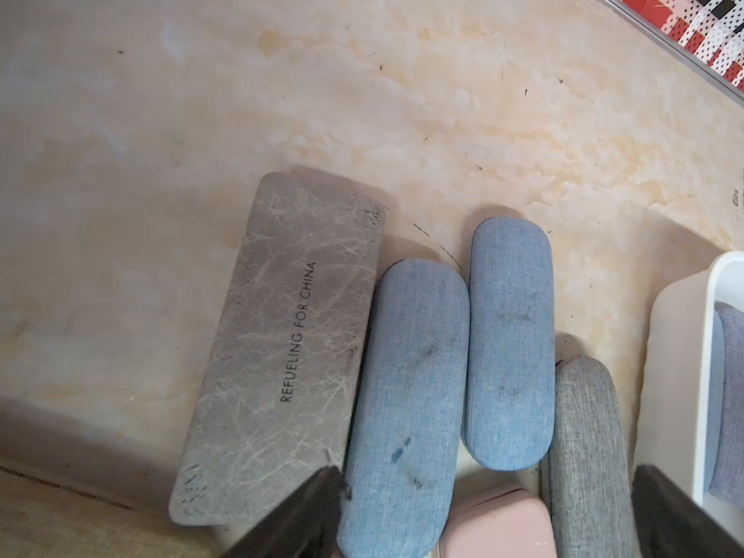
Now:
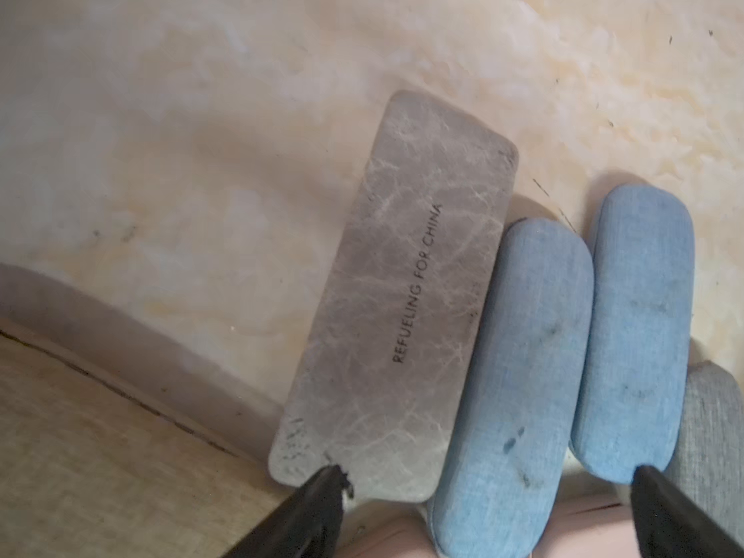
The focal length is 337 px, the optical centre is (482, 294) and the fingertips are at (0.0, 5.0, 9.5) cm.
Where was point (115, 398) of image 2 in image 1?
[13, 479]
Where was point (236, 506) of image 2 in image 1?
[138, 553]
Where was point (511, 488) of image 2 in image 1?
[404, 491]
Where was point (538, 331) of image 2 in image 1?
[415, 354]
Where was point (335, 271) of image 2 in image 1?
[219, 333]
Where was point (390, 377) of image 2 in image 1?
[280, 415]
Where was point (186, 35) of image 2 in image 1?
[66, 146]
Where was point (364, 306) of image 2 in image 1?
[248, 359]
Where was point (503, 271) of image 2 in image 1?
[380, 308]
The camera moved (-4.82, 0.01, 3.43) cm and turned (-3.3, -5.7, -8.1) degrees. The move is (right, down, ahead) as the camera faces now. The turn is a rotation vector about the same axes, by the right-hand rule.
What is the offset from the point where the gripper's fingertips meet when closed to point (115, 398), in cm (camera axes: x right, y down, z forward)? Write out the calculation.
Match in image 1: (13, 479)
Lens distortion: small
Corrected for the turn = (13, 479) rotated by (3.3, 5.7, 8.1) degrees = (92, 379)
Disparity in x = 92 - 115 = -23 px
Pixels from centre = 92 - 482 = -390 px
Depth = (focal length * move right - pixels from centre * move ahead) / disparity = (337 * (-4.82) - (-390) * 3.43) / (-23) = (-1624.34 - (-1337.7)) / (-23) = -286.64 / (-23) = 12.5 cm
Right of the camera ~ -13.6 cm
Down from the camera ~ 3.6 cm
From the fingertips = (right, down, depth) - fingertips = (-13.6, 3.6, 12.5) - (0.0, 5.0, 9.5) = (-13.6, -1.4, 3.0) cm
Between the fingers? no
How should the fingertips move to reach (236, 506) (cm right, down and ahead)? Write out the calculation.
Match in image 1: (138, 553)
Lens distortion: small
Corrected for the turn = (138, 553) rotated by (3.3, 5.7, 8.1) degrees = (184, 460)
Disparity in x = 184 - 236 = -52 px
Pixels from centre = 184 - 482 = -298 px
Depth = (focal length * move right - pixels from centre * move ahead) / disparity = (337 * (-4.82) - (-298) * 3.43) / (-52) = (-1624.34 - (-1022.14)) / (-52) = -602.2 / (-52) = 11.6 cm
Right of the camera ~ -8.5 cm
Down from the camera ~ 6.9 cm
From the fingertips = (right, down, depth) - fingertips = (-8.5, 6.9, 11.6) - (0.0, 5.0, 9.5) = (-8.5, 1.9, 2.1) cm
Between the fingers? no
